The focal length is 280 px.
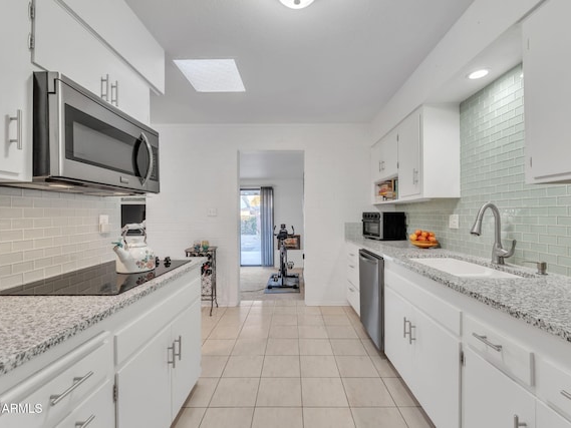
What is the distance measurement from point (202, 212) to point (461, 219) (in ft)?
9.70

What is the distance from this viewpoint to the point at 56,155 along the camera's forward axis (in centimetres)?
105

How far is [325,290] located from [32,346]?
3351mm

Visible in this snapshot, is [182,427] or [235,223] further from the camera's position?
[235,223]

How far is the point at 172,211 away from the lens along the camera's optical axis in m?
3.77

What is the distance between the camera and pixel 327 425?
163 centimetres

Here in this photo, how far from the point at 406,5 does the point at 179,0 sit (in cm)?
131

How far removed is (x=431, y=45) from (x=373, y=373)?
8.13 ft

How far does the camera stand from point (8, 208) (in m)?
1.25

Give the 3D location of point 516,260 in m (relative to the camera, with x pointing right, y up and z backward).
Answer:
(1.44, -0.29, -1.72)

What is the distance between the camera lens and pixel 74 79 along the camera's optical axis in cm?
125

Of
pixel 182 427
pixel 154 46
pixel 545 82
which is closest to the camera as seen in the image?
pixel 545 82

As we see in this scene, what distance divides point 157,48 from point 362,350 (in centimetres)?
292

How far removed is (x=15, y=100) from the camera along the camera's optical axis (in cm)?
98

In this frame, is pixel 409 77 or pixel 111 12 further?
pixel 409 77

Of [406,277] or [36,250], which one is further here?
[406,277]

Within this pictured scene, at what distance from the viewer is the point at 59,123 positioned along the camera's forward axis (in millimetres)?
1059

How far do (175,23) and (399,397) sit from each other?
2.86 meters

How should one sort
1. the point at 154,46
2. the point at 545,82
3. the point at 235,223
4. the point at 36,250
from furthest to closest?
the point at 235,223 → the point at 154,46 → the point at 36,250 → the point at 545,82

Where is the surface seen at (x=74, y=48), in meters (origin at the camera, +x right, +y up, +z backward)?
(-0.92, 0.73, -1.25)

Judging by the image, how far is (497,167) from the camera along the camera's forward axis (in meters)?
1.90

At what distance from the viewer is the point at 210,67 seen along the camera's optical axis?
2.38m

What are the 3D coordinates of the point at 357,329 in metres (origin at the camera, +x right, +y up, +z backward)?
(0.77, -1.23, -2.97)
